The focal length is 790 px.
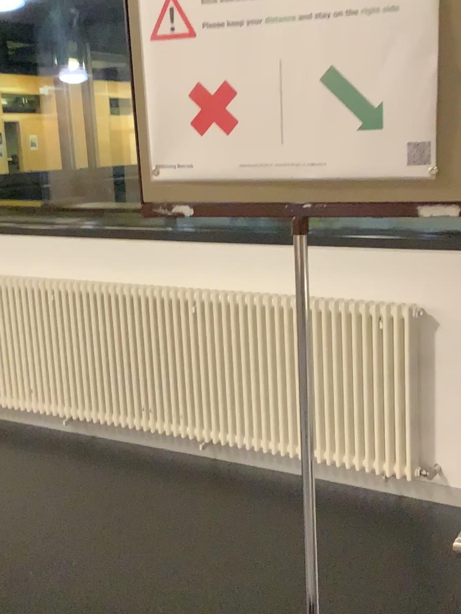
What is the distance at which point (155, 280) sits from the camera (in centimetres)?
380

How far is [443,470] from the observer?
330 centimetres

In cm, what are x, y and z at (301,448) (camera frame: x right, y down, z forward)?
(30, 59, 335)

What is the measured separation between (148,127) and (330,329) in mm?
2276

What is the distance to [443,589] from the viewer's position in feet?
8.72

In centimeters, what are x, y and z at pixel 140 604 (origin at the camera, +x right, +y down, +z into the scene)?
(-30, 99, 268)

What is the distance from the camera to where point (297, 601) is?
2660 mm

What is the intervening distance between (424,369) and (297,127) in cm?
235

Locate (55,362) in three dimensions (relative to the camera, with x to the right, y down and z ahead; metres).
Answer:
(-0.92, 0.29, 4.22)

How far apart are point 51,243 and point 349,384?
5.89 feet

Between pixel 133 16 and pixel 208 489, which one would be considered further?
pixel 208 489

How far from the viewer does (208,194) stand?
1158 mm

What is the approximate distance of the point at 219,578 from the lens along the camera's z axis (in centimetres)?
282

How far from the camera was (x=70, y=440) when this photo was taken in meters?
4.18

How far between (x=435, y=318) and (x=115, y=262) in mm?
1633

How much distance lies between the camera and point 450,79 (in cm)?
100

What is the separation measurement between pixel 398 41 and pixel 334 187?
21 centimetres

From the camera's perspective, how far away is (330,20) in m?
1.03

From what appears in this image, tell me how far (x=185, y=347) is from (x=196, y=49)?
2.73m
